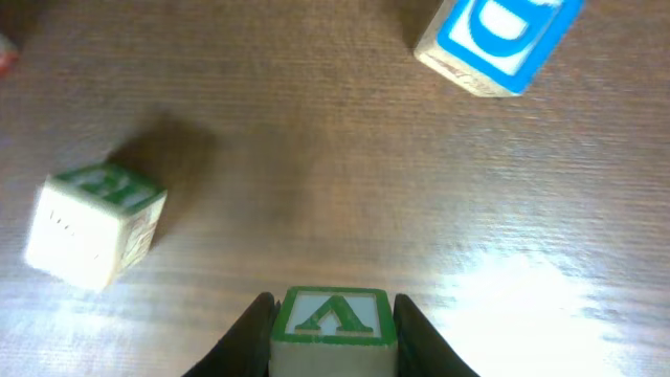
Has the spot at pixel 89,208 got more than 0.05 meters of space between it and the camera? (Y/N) Y
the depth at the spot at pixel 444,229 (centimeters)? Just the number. 14.3
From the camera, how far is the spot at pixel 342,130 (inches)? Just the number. 5.3
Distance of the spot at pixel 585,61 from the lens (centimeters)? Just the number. 12.5
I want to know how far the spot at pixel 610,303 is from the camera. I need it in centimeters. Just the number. 15.0
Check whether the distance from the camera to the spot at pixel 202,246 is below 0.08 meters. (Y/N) N
